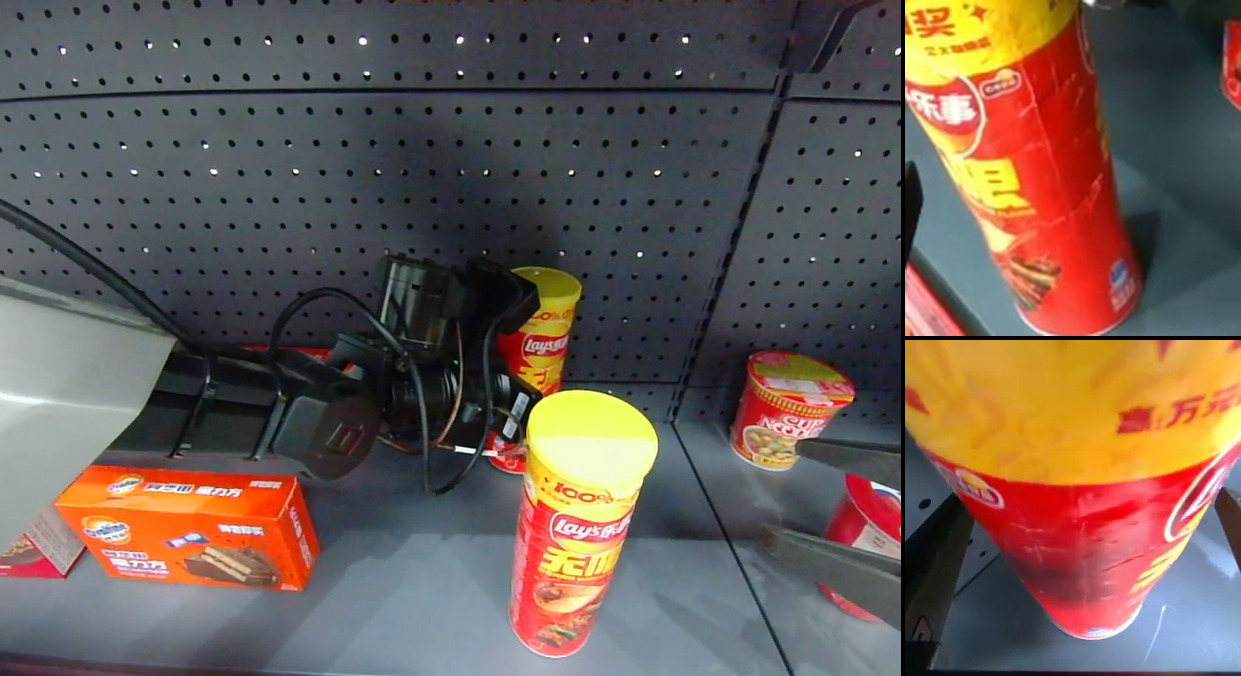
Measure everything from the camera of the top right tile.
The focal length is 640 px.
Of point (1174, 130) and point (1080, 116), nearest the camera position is point (1080, 116).
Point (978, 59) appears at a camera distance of eighteen centimetres.
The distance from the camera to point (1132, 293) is thirty-one centimetres.
